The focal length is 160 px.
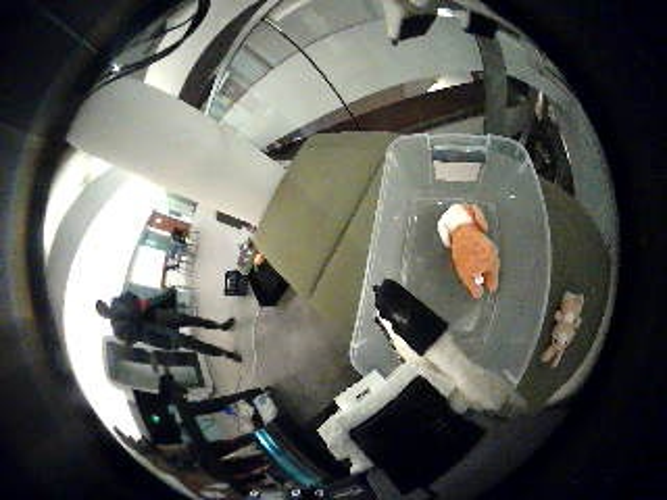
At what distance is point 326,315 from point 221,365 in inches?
100.08

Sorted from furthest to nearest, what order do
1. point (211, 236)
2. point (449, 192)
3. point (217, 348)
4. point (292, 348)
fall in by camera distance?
point (211, 236), point (217, 348), point (292, 348), point (449, 192)

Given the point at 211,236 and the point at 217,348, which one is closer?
the point at 217,348

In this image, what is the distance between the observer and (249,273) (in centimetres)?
141.4

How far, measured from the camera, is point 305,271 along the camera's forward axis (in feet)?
1.915

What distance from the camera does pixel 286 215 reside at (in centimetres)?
74.1

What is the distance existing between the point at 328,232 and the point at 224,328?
6.392ft

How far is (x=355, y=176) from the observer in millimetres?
567

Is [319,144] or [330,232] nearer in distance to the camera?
[330,232]

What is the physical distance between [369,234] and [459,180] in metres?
0.294

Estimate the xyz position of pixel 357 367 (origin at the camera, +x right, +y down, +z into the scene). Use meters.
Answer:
(0.041, 0.196, 0.213)

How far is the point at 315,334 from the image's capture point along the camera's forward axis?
3.327ft

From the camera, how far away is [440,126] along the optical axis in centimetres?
286.4

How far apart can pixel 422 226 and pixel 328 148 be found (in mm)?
599

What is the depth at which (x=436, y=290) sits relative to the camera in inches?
13.03

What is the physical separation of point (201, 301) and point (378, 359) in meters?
3.797

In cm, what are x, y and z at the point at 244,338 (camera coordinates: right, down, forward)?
(-95.6, 101.1, 143.1)

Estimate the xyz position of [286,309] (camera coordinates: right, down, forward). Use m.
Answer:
(-0.372, 0.516, 1.212)

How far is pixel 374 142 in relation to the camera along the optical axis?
1.838 ft

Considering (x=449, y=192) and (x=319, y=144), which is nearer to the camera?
(x=449, y=192)

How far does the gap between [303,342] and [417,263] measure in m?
1.046

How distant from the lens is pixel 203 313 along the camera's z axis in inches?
94.19

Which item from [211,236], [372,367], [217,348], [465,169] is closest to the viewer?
[372,367]
